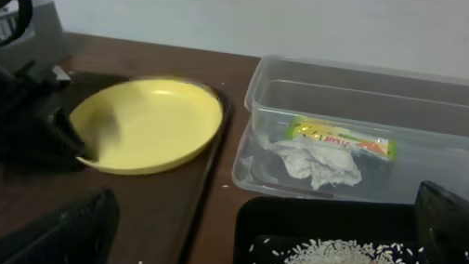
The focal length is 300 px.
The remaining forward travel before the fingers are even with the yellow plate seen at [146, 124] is 0.27 metres.
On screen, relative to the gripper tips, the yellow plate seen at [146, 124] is higher.
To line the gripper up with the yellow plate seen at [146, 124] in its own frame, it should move 0.15 metres left and 0.12 metres down.
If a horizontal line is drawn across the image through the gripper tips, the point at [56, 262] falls below it.
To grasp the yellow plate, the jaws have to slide left.
